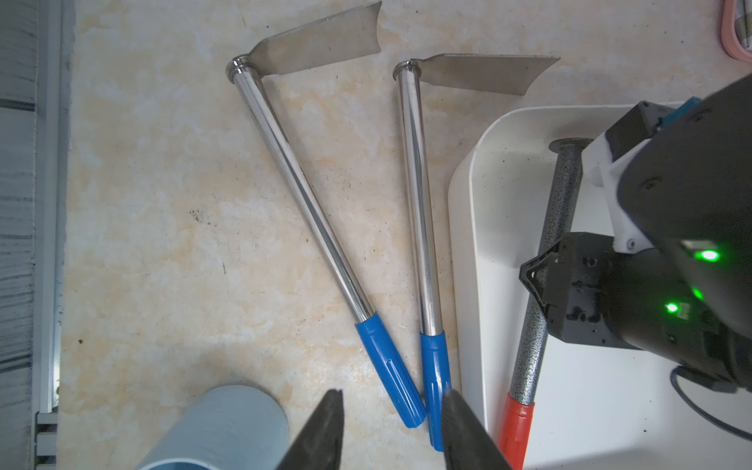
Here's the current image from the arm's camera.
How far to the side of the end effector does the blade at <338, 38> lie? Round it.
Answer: Maybe 0.04 m left.
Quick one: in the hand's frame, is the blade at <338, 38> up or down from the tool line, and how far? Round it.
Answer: The gripper should go 0.13 m up.
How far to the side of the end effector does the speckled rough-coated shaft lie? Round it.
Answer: Maybe 0.15 m right.
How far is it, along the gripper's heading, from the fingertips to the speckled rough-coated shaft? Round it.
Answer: 0.15 m along the approach axis.
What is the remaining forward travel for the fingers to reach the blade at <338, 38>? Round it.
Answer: About 0.22 m along the axis.
